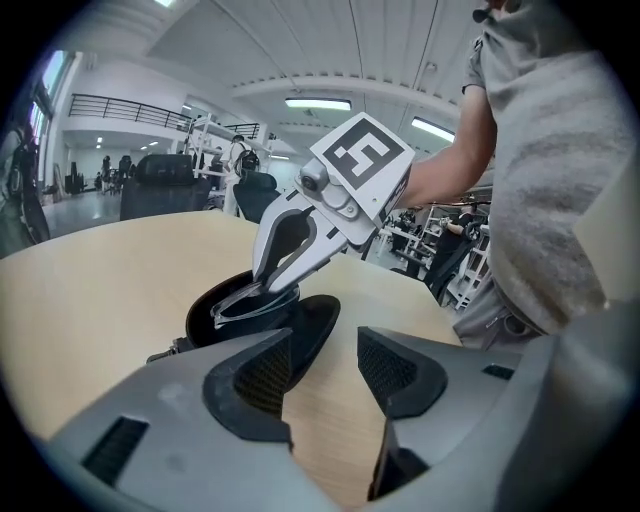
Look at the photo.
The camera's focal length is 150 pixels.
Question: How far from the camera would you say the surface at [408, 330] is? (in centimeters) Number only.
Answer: 25.7

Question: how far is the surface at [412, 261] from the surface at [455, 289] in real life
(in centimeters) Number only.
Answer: 242.1

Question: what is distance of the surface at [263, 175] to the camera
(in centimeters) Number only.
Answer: 113.7

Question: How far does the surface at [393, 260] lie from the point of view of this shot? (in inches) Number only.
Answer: 149.6

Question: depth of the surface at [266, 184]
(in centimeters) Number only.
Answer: 119.3

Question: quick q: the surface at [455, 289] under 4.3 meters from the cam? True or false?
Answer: True

